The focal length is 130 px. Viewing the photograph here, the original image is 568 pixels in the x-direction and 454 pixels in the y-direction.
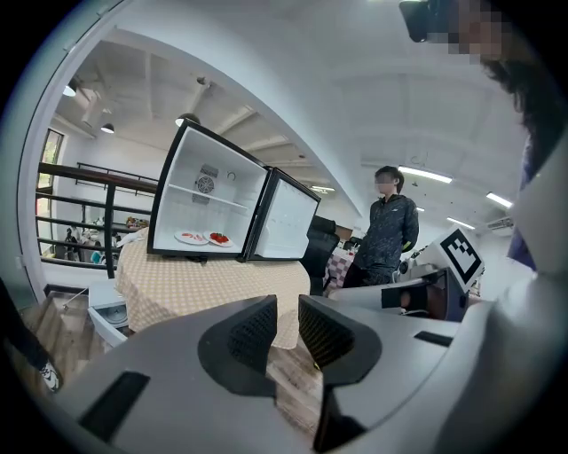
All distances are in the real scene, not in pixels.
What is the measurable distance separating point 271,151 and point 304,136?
122.82 inches

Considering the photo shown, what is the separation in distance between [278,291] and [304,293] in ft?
0.417

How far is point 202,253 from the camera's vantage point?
19.58 inches

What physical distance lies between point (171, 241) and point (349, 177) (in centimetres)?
393.2

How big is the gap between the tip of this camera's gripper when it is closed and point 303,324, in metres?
0.030

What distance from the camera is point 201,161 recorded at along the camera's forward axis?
0.551m

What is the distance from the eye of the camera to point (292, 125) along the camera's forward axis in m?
1.534

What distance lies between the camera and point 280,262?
0.822 meters

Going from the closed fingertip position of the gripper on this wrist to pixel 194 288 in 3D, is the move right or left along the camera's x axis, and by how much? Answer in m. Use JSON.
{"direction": "left", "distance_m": 0.291}

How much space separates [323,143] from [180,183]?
93.74 inches

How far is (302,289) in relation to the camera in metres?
0.579

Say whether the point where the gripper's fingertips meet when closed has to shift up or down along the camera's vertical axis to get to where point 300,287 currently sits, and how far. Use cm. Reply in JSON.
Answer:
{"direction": "down", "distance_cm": 22.4}

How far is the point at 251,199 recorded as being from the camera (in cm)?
63.7

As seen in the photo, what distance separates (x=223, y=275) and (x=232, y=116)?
15.165 ft

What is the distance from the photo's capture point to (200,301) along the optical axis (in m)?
0.317

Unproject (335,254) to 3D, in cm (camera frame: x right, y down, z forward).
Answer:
(66.5, 34.2, 170.0)

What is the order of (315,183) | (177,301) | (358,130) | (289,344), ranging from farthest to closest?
(315,183)
(358,130)
(289,344)
(177,301)

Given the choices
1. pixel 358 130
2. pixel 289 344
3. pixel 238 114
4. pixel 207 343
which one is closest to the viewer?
pixel 207 343

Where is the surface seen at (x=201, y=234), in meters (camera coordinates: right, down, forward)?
(-0.416, 0.031, 0.603)

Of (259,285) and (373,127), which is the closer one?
(259,285)

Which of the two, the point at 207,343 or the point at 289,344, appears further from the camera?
the point at 289,344

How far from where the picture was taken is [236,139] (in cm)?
423.4

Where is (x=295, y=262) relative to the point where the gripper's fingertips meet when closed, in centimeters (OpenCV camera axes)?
(6.2, 18.4, 79.1)

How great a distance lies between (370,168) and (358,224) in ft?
7.602

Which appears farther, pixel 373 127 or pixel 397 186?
pixel 373 127

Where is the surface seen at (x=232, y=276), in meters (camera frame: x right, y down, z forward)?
(-0.215, 0.193, 0.501)

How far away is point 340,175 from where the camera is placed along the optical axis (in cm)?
291.3
